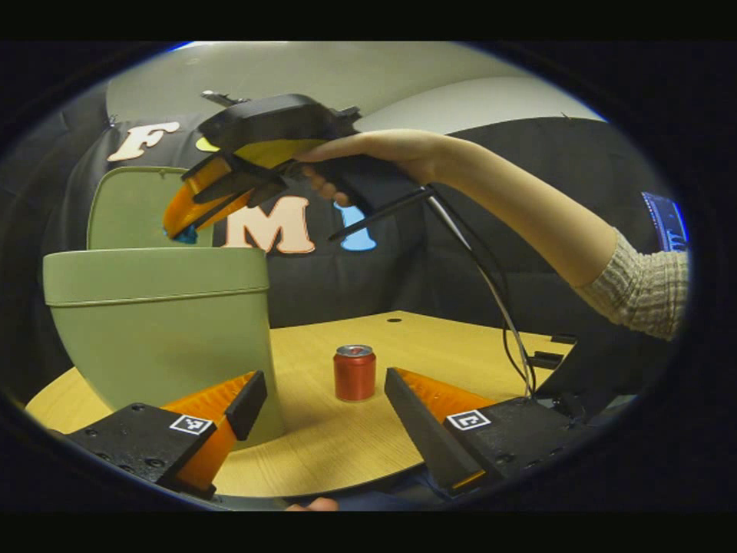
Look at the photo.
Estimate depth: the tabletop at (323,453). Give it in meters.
Close to 0.214 m.

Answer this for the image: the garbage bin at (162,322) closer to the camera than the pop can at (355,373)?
Yes.

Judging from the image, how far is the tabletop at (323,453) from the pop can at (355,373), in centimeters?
That's roughly 14.5 cm.

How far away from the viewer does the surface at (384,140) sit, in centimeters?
I'd say 17.1 cm.

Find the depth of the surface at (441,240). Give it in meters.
The camera is 1.075 m from the surface at (441,240).

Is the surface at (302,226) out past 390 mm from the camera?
Yes.

